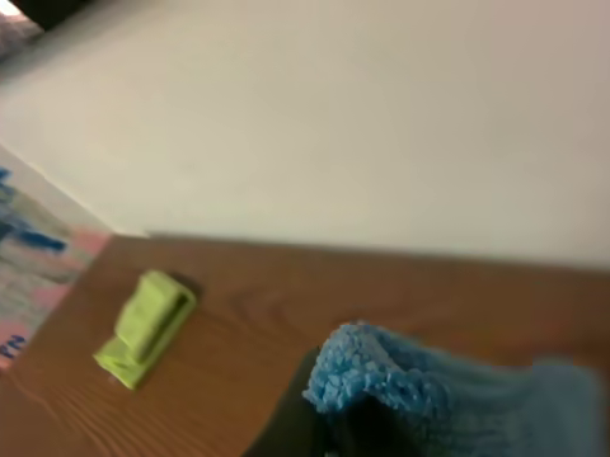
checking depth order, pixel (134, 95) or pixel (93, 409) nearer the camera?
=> Going with pixel (134, 95).
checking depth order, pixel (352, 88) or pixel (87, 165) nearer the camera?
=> Going with pixel (352, 88).
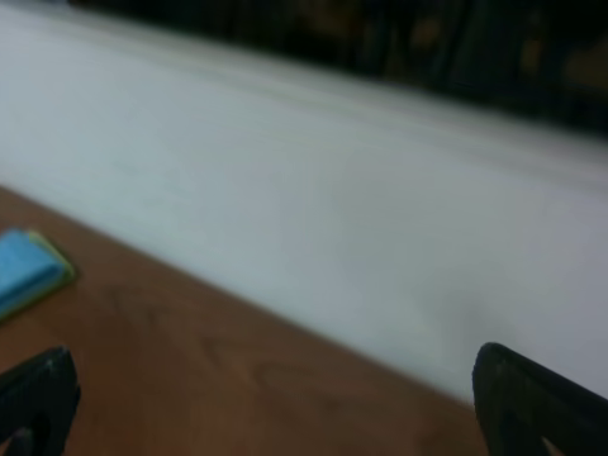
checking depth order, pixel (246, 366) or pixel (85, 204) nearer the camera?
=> Going with pixel (246, 366).
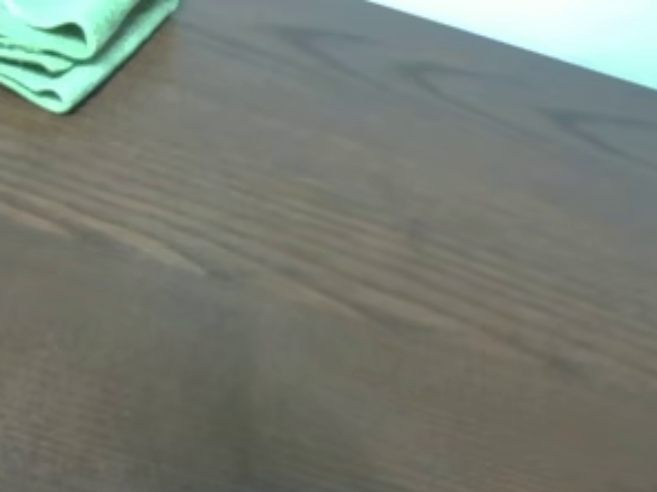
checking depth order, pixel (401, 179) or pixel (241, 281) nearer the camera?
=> Going with pixel (241, 281).
